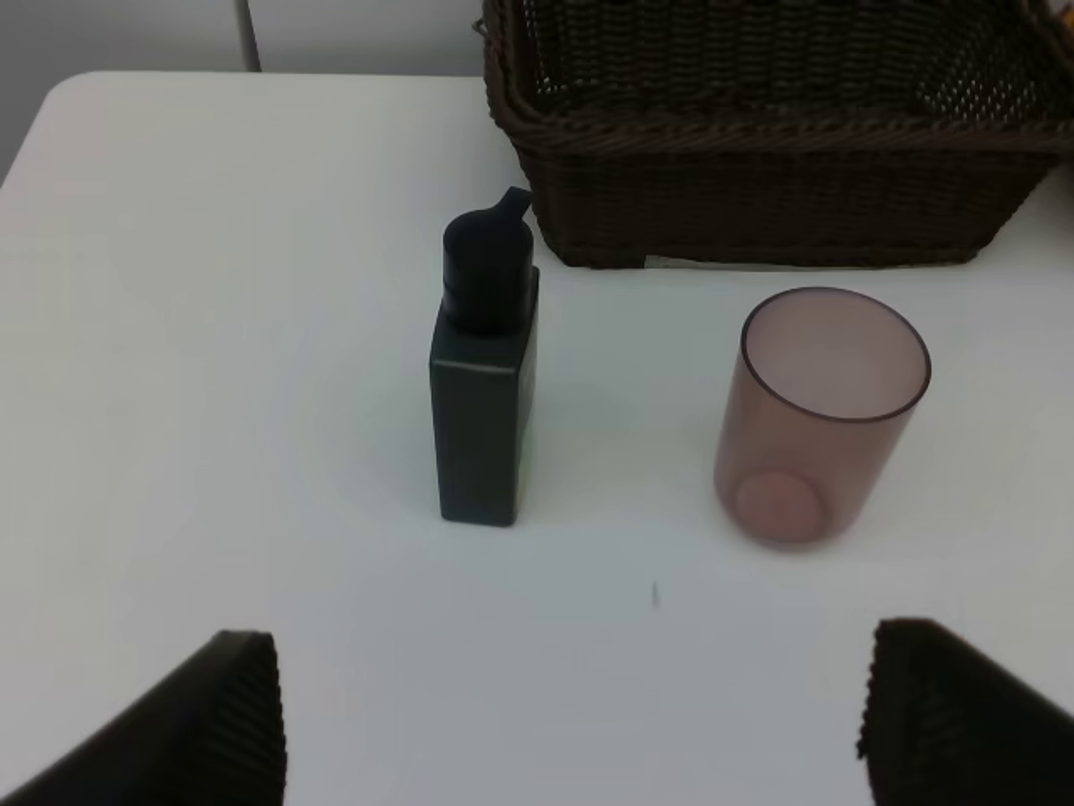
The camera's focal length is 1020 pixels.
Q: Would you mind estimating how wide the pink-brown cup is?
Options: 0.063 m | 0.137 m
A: 0.063 m
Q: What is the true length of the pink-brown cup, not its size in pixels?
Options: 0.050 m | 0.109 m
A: 0.109 m
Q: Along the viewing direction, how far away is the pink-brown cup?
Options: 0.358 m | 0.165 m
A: 0.358 m
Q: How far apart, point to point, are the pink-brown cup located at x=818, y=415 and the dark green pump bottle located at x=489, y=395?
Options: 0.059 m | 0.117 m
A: 0.117 m
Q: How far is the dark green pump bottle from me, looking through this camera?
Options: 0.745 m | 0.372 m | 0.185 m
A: 0.372 m
